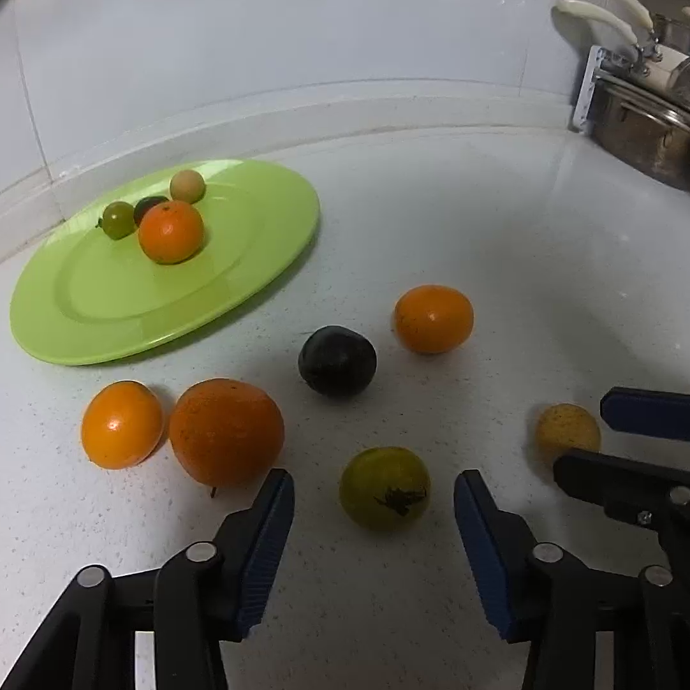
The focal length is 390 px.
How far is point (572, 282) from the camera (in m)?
0.220
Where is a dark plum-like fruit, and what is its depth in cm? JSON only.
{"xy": [337, 361], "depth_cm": 14.4}
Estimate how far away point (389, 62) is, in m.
0.322
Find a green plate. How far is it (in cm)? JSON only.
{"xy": [89, 295], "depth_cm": 19.0}
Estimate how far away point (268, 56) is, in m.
0.263
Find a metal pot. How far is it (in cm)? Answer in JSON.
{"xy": [645, 134], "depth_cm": 36.9}
